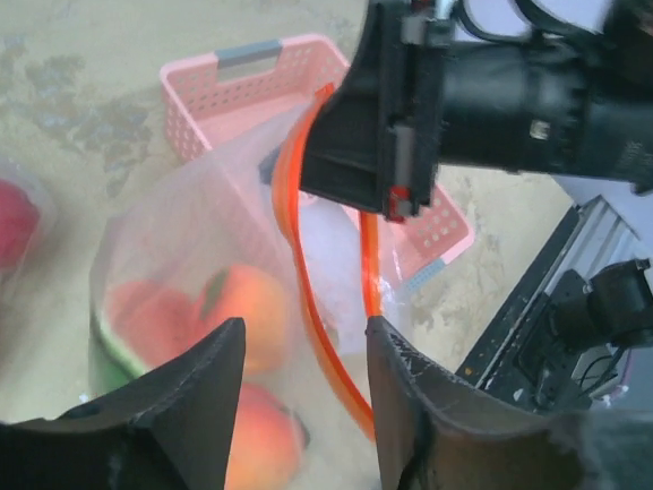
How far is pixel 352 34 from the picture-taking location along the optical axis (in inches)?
26.22

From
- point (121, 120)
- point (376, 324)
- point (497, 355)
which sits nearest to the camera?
point (376, 324)

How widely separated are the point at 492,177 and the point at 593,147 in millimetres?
498

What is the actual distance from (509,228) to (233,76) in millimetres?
418

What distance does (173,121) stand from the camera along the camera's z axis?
16.43 inches

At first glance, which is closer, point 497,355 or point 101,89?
point 101,89

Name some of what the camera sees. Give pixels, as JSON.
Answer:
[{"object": "watermelon slice", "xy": [132, 329]}, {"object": "orange zipper", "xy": [302, 273]}]

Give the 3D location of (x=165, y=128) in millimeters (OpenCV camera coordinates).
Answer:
(-162, -117, 445)

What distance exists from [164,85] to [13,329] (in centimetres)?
23.6

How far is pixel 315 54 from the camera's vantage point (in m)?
0.511

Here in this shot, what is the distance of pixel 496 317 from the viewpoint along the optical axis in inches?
21.20

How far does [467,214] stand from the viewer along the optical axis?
596 millimetres

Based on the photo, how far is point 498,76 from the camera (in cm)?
18.1

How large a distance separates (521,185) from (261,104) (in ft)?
1.344

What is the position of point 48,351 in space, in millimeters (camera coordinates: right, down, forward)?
(-217, 83, 340)

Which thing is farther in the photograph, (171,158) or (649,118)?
(171,158)

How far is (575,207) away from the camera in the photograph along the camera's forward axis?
704 millimetres

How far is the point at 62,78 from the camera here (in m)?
0.446
